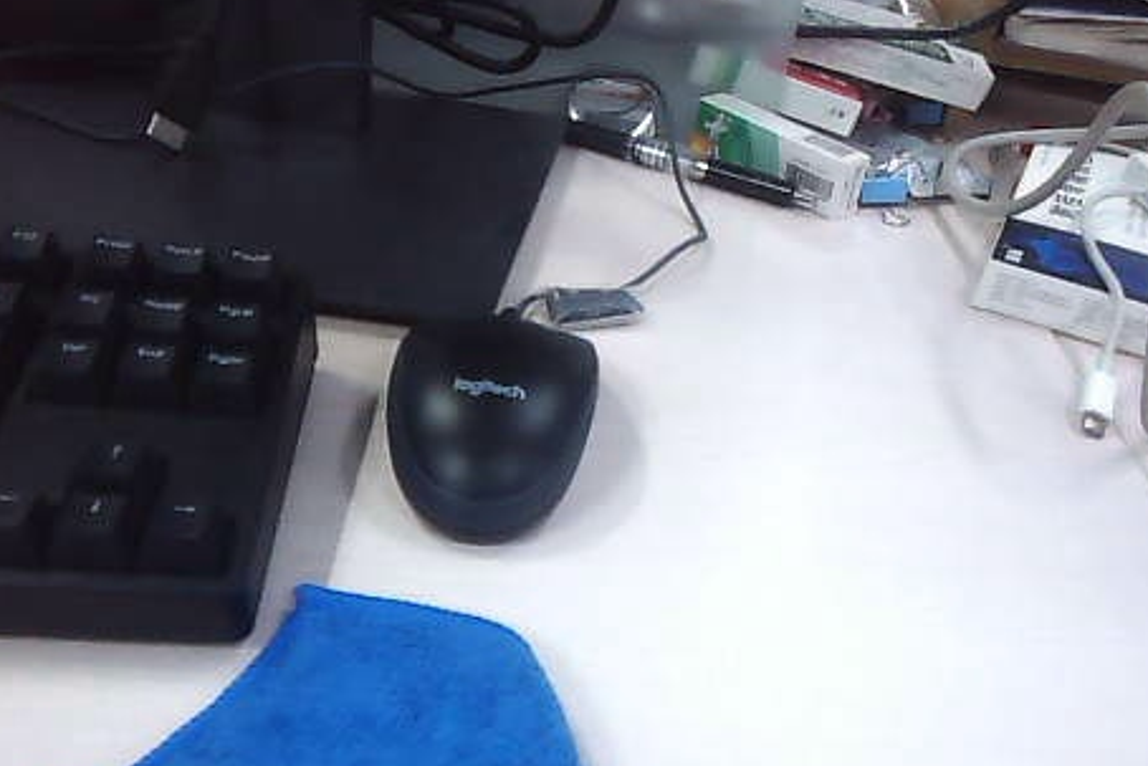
The camera sees the black mouse at a depth of 318 millimetres.
For the black mouse, the width is 56 millimetres.
The depth of the black keyboard is 286 millimetres.
